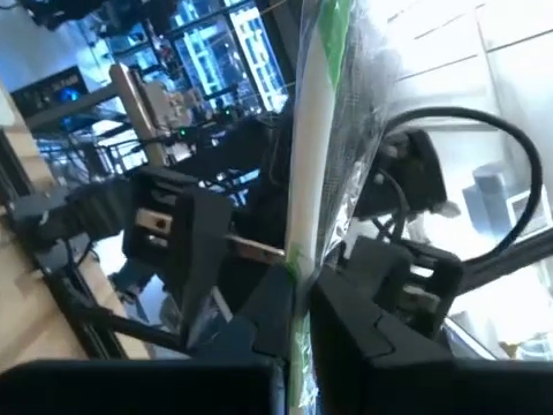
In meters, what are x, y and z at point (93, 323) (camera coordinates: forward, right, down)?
(0.599, -0.299, 0.189)

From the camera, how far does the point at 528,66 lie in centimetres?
245.7

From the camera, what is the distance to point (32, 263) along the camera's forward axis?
56.4 cm

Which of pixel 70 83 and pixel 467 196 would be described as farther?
pixel 467 196

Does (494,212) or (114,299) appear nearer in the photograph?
(114,299)

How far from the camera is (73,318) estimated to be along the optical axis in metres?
0.590

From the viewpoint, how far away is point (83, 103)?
1.783 meters

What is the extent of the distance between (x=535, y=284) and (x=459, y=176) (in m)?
1.130

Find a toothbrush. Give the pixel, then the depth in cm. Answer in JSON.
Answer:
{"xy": [304, 150], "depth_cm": 9.0}

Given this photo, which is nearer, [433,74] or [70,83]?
[70,83]

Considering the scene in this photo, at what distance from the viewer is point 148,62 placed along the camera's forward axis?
3.776 m

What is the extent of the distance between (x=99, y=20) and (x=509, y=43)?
3593mm

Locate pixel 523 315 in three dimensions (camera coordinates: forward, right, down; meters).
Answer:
(3.189, 2.112, 0.922)

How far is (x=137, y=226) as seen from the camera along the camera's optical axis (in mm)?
215

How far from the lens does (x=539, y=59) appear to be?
93.53 inches

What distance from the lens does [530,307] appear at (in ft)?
10.154

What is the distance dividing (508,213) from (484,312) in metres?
1.584

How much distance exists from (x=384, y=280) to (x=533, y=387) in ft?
0.508
